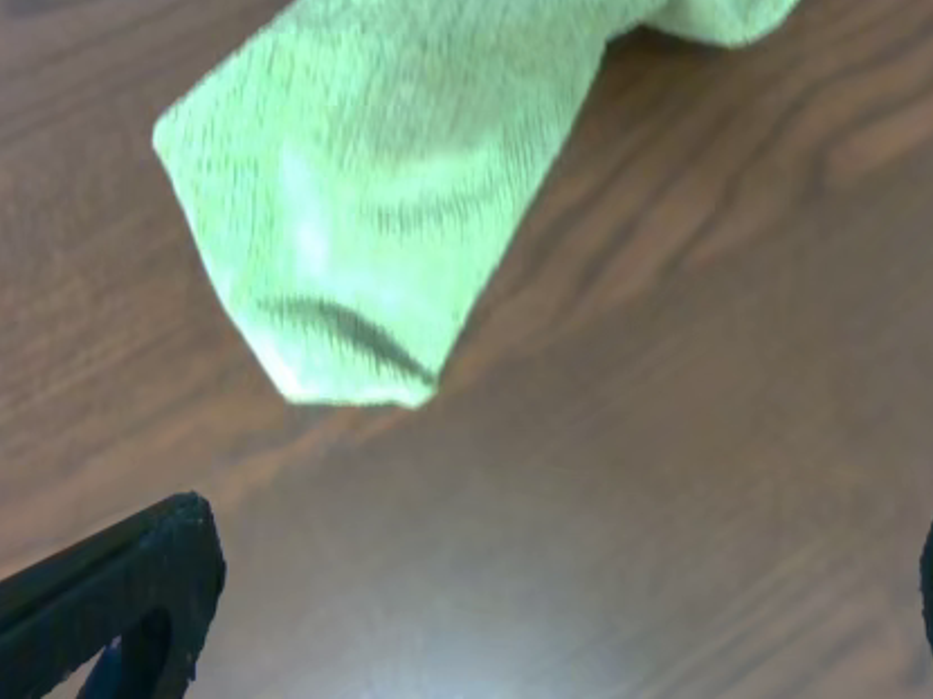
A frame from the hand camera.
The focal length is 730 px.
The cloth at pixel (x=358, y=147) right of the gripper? no
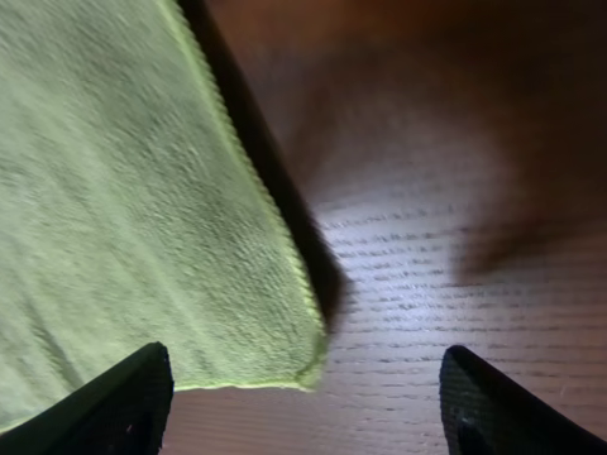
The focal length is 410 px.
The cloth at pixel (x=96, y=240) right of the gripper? no
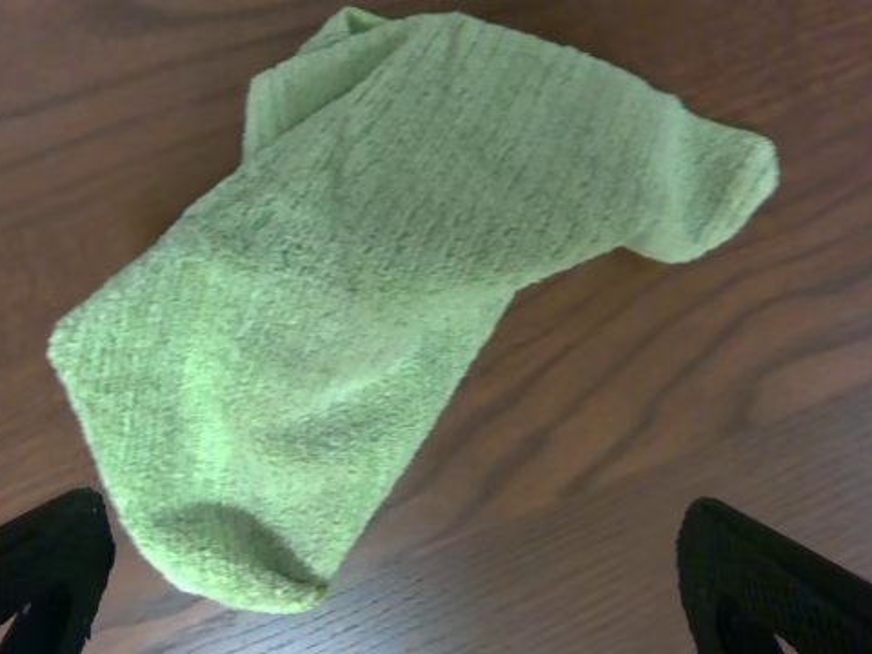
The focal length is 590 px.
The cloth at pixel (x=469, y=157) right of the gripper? yes
